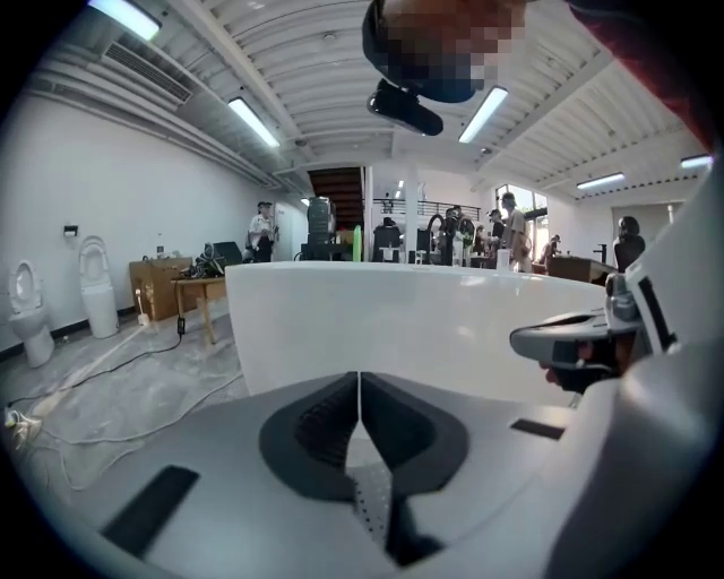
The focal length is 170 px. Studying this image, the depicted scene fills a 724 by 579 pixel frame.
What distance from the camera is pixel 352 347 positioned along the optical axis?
0.397 meters

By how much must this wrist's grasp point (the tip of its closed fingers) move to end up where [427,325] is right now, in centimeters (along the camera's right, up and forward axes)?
(14.3, -2.9, 25.3)

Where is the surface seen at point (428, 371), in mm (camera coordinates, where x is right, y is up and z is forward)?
(172, -208, 386)

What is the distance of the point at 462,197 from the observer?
6.881 m

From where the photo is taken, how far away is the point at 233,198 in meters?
2.787

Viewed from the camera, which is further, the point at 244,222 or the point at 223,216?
the point at 244,222

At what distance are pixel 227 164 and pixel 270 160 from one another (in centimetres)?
91.2

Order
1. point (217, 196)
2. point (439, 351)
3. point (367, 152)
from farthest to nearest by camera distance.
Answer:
1. point (367, 152)
2. point (217, 196)
3. point (439, 351)

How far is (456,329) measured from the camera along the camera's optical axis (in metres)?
0.357

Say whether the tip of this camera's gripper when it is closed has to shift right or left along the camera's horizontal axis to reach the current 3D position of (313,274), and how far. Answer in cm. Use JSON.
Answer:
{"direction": "left", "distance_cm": 11.0}

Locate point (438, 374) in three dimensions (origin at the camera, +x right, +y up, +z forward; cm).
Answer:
(20.0, -22.0, 38.4)

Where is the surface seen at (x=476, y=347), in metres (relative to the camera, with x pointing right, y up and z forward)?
(0.288, -0.145, 0.358)

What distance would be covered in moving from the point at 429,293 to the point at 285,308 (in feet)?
1.106

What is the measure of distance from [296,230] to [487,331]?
6310 millimetres

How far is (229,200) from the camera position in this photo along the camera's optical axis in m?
2.690

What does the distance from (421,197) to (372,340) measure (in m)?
9.108

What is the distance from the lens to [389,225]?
353.0 cm

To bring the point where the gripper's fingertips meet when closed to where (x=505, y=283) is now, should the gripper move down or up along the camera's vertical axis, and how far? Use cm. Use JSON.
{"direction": "up", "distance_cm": 6.6}

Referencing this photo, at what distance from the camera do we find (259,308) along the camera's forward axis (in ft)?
1.360

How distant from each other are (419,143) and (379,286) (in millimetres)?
3623

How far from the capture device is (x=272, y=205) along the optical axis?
8.550ft

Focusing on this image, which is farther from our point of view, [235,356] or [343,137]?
[343,137]

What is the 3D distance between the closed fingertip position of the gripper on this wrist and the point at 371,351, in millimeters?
299

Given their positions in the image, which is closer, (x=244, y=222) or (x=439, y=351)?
(x=439, y=351)

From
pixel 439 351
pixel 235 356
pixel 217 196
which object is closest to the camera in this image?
pixel 439 351

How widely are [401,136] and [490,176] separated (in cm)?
223.0

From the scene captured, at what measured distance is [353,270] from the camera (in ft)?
1.179
